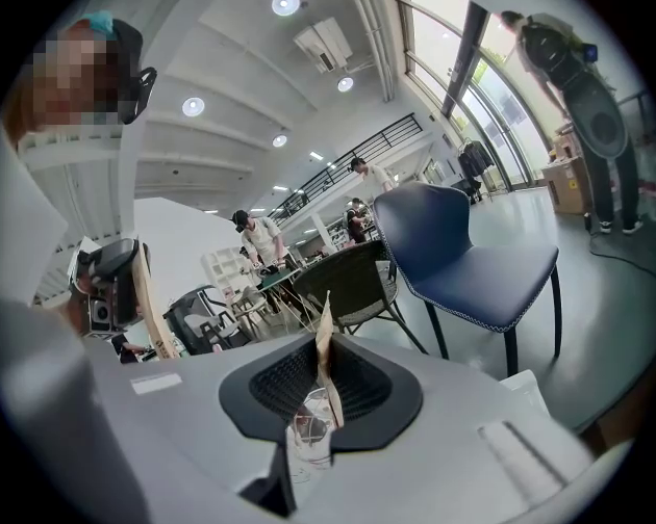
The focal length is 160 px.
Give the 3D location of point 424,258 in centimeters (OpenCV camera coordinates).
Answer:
(37.3, -1.3, 55.8)

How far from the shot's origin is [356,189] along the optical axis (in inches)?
225.13

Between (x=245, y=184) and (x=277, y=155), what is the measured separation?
2352 millimetres

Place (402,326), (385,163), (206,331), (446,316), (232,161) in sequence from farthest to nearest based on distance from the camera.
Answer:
1. (232,161)
2. (385,163)
3. (206,331)
4. (446,316)
5. (402,326)

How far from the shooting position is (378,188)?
2.228m

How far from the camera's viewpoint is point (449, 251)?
0.560 metres

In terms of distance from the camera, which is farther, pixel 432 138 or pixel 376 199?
pixel 432 138

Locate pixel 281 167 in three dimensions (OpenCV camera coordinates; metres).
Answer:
(-2.085, -4.230, 6.315)

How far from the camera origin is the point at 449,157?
3.517 m

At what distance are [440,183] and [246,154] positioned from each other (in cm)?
766.7

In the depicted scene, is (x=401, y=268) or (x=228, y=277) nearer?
(x=401, y=268)

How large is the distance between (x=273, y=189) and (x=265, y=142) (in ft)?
7.611

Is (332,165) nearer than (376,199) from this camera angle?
No

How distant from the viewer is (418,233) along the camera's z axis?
0.564 meters

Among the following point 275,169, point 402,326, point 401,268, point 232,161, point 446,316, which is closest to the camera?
point 401,268

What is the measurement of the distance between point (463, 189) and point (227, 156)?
834.7 centimetres

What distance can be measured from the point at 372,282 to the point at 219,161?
749.2 cm

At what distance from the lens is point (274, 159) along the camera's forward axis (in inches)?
237.29

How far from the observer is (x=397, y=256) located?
21.24 inches

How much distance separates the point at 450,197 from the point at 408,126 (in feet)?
19.151

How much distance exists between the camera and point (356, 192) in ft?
19.561

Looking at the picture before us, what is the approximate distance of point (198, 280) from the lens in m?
2.746

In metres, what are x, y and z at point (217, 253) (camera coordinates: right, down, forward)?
(-2.648, -0.202, 3.326)
